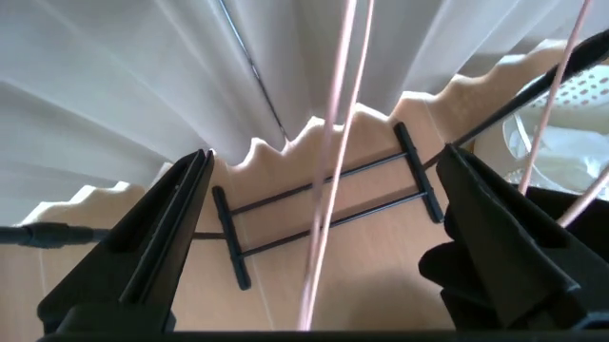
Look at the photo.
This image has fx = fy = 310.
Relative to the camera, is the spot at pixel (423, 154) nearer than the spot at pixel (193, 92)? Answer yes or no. no
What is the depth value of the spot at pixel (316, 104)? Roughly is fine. 106 centimetres
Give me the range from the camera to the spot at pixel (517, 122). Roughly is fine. 82 centimetres
